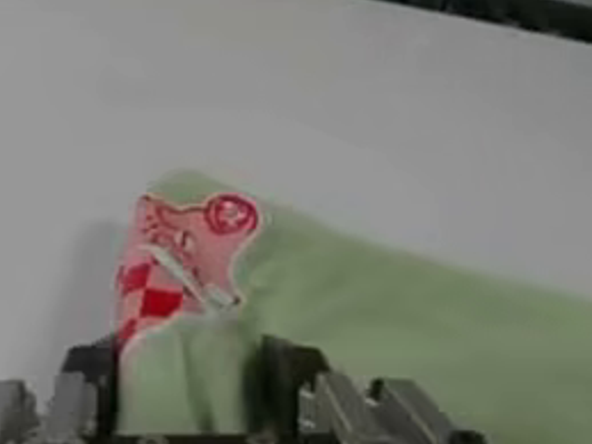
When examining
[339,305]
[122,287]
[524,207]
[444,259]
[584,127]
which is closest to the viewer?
[122,287]

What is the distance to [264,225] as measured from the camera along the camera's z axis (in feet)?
0.920

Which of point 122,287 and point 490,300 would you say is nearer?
point 122,287

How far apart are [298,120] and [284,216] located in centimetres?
11.0

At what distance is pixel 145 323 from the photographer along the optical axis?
0.786 feet

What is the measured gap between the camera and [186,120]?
14.05 inches

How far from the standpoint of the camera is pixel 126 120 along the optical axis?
33.9 centimetres

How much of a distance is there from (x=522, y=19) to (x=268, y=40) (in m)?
1.063

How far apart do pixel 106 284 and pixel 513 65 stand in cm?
37.1

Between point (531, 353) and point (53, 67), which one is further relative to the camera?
point (53, 67)

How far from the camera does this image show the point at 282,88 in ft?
1.351

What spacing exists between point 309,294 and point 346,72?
0.222 metres

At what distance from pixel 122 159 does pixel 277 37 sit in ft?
0.598

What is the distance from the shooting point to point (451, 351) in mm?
261

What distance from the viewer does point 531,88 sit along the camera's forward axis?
508 mm

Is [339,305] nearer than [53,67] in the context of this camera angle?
Yes

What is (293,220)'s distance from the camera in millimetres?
289

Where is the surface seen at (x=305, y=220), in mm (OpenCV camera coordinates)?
(2, -1, 291)

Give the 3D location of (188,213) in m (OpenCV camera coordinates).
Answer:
(-0.039, -0.003, 0.270)

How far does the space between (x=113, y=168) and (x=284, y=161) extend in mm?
84

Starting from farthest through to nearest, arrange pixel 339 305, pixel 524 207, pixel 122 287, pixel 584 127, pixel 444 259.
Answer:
pixel 584 127 > pixel 524 207 > pixel 444 259 > pixel 339 305 > pixel 122 287

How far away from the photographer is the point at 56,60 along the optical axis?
365 millimetres

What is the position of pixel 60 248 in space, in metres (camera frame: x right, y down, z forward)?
(-0.083, 0.010, 0.258)
